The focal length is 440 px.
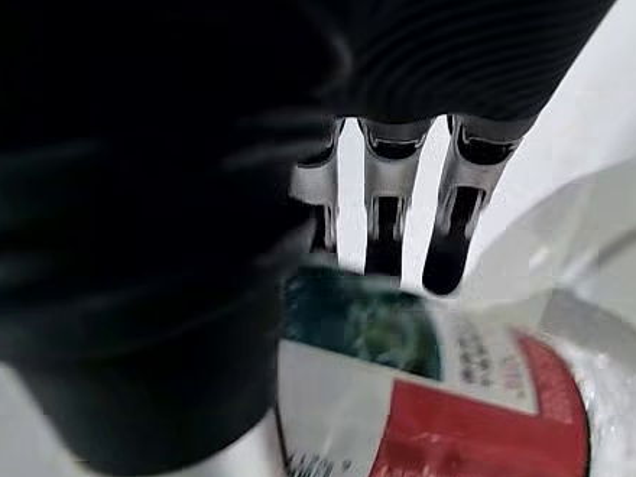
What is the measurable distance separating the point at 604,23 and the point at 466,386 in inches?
6.21

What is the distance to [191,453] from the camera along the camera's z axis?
0.211 feet

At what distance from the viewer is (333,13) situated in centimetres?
5.1

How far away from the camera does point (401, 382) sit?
0.317 ft

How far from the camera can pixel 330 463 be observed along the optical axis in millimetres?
88

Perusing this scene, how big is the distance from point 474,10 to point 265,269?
43 millimetres

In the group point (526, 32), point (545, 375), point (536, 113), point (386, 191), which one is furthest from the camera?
point (386, 191)

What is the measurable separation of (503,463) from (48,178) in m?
0.102

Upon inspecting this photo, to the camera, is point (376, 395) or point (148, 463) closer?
point (148, 463)

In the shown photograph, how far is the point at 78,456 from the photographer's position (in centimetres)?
6.6

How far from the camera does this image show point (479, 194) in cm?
11.7

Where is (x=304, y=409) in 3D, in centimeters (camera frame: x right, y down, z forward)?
(-0.3, 3.6, 8.9)

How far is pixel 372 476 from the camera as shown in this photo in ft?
0.292

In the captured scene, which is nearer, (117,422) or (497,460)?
(117,422)

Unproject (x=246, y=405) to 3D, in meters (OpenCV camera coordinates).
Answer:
(-0.011, 0.026, 0.068)

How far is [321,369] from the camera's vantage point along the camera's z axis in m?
0.094

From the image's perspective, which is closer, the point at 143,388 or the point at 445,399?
the point at 143,388

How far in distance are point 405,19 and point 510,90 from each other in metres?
0.026

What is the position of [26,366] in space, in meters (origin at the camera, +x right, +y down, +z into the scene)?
(-0.037, 0.017, 0.058)

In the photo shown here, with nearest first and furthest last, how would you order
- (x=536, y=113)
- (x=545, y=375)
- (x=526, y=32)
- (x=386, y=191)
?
(x=526, y=32), (x=536, y=113), (x=545, y=375), (x=386, y=191)

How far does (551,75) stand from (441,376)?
0.218 ft

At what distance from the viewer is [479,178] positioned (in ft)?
0.363
